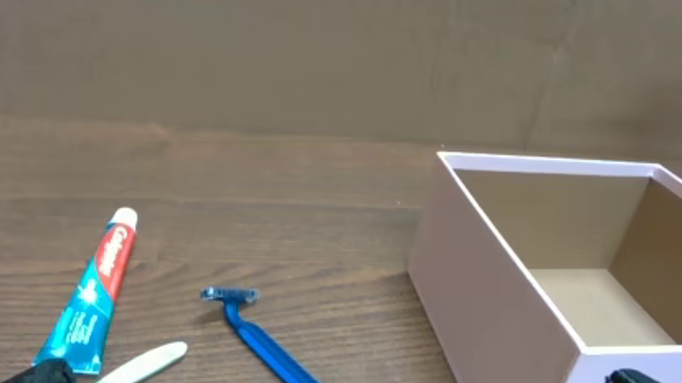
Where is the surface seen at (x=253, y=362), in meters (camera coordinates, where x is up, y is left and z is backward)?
(-0.101, 0.052, -0.316)

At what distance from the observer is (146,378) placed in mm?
293

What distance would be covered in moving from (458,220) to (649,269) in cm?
18.9

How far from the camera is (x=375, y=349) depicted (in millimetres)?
340

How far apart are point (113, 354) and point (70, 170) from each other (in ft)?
0.77

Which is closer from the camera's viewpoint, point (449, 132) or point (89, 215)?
point (89, 215)

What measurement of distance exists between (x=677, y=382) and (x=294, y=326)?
0.698 ft

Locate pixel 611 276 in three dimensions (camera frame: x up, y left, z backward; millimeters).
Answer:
(-71, -226, -443)

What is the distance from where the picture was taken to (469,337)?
30.4 centimetres

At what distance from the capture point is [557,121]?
26.39 inches

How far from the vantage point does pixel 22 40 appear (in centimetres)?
52.8

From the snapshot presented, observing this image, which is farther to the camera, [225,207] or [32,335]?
[225,207]

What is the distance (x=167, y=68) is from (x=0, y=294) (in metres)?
0.30

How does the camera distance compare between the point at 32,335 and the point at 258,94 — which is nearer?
the point at 32,335

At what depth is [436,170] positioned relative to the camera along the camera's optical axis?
0.36m

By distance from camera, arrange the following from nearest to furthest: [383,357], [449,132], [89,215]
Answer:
[383,357]
[89,215]
[449,132]

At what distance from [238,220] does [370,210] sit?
0.12 meters

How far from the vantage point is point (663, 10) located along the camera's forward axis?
0.61 metres

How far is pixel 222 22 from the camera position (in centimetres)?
54.8

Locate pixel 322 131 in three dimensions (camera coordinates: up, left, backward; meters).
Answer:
(0.070, 0.021, -0.630)

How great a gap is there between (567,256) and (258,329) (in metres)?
0.27

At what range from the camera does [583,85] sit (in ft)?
2.13

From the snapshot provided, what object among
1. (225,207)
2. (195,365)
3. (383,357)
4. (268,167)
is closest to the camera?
(195,365)
